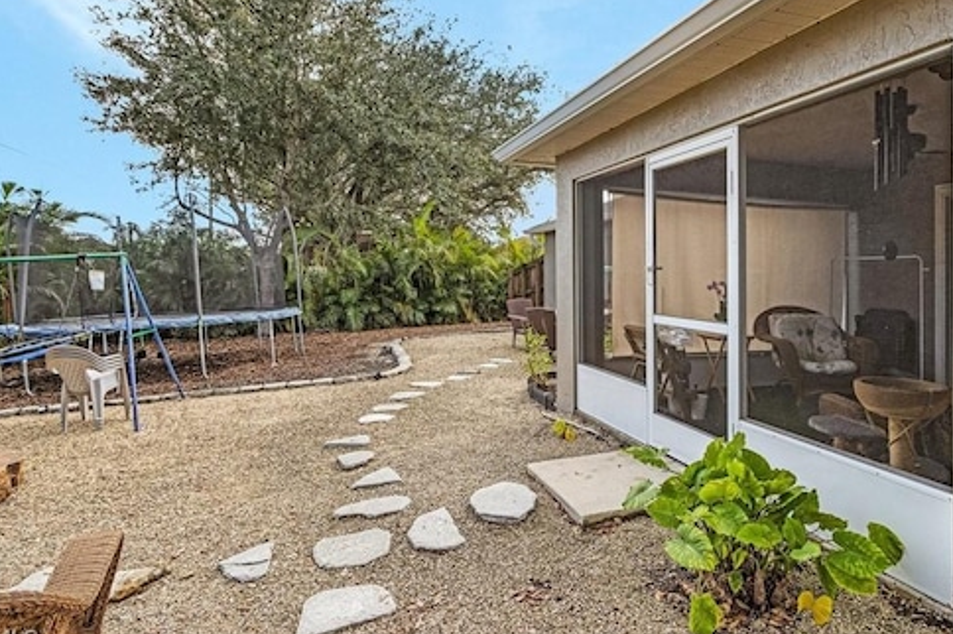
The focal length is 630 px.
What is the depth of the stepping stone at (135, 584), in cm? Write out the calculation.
Edges: (108, 598), (168, 570)
Actual span: about 28.9 cm
Span in pixels = sqrt((168 - 108)^2 + (598 - 570)^2) = 66 px
Distance from the camera = focal length * actual span / span in pixels = 630 * 28.9 / 66 = 275.9 cm
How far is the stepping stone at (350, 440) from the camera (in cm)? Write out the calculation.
Edges: (324, 443), (371, 440)
Actual span: about 36.7 cm
Span in pixels = sqrt((371 - 324)^2 + (443 - 440)^2) = 47 px
Distance from the camera = focal length * actual span / span in pixels = 630 * 36.7 / 47 = 491.9 cm
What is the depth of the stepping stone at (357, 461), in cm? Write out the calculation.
Edges: (336, 463), (374, 454)
Actual span: about 27.1 cm
Span in pixels = sqrt((374 - 336)^2 + (463 - 454)^2) = 39 px
Distance from the camera = focal length * actual span / span in pixels = 630 * 27.1 / 39 = 437.8 cm
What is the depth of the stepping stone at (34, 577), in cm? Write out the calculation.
Edges: (18, 591), (53, 566)
Actual span: about 19.6 cm
Span in pixels = sqrt((53 - 18)^2 + (591 - 566)^2) = 43 px
Distance from the camera = focal length * actual span / span in pixels = 630 * 19.6 / 43 = 287.2 cm
